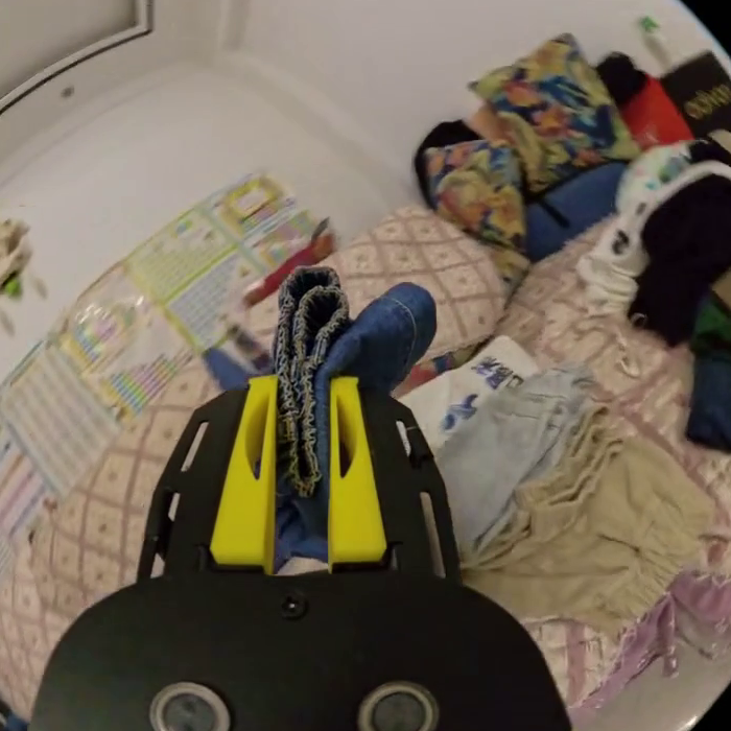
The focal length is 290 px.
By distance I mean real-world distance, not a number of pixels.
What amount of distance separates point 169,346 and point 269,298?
2.069ft

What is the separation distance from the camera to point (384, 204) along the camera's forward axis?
63.64 inches

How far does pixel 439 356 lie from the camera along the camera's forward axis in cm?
108.5

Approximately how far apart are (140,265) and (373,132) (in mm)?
1630

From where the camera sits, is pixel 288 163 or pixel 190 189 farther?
pixel 288 163

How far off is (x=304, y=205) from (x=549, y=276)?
51.33 inches

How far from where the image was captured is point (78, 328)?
3.390 feet

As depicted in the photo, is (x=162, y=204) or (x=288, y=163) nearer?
(x=162, y=204)

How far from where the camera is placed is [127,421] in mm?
1096

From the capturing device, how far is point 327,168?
1477 mm

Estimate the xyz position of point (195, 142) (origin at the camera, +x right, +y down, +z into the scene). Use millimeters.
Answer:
(-891, -1285, 1189)

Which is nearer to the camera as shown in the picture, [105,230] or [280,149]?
[105,230]

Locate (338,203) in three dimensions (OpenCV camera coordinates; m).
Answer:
(-0.124, -0.911, 1.507)

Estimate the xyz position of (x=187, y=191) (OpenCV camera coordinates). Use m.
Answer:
(-0.908, -0.951, 1.216)

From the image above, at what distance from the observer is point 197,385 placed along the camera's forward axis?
972 millimetres

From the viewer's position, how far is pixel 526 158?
116.8cm

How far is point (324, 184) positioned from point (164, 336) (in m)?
1.204

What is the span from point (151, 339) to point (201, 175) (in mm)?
935

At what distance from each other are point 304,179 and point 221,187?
458 mm

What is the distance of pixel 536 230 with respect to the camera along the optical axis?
4.518ft

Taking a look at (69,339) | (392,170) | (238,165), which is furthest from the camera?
(392,170)

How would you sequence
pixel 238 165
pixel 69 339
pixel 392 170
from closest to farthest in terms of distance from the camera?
1. pixel 69 339
2. pixel 238 165
3. pixel 392 170

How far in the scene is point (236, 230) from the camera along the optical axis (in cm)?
136.0
